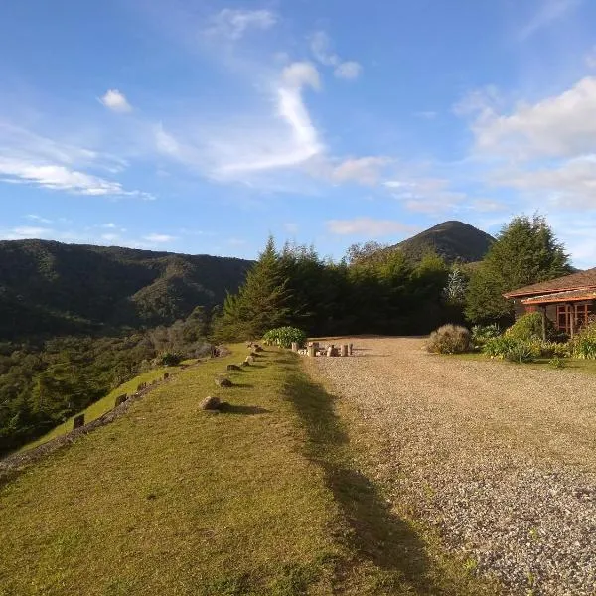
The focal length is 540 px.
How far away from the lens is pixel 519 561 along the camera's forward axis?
3762mm

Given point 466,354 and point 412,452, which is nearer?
point 412,452

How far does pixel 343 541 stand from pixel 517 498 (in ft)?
6.77

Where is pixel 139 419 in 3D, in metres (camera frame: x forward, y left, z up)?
(8.10, 2.38, -1.83)

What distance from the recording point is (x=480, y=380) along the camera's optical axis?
1212 cm

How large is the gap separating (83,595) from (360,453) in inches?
150

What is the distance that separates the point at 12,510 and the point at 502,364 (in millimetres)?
12888

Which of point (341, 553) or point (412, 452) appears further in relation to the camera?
point (412, 452)

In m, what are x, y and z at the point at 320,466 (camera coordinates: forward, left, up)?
(5.69, -0.24, -1.77)

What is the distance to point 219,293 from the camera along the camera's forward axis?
2270 inches

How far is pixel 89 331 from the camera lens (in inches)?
1780

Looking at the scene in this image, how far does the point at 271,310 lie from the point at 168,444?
1835 cm

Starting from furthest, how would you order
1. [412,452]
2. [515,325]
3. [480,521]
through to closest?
[515,325], [412,452], [480,521]

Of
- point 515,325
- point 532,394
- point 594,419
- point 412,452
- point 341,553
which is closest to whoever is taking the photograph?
point 341,553

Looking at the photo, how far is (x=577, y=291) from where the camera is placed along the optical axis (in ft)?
66.7

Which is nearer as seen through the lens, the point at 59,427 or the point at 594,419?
the point at 594,419

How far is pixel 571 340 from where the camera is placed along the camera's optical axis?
683 inches

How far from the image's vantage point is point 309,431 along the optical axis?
729cm

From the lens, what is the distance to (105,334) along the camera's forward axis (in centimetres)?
4503

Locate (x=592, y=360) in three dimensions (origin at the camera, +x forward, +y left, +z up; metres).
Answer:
(14.83, -8.09, -1.71)

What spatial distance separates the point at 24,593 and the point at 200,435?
3.64 metres

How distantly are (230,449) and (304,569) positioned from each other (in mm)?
3039

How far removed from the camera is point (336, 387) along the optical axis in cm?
1159
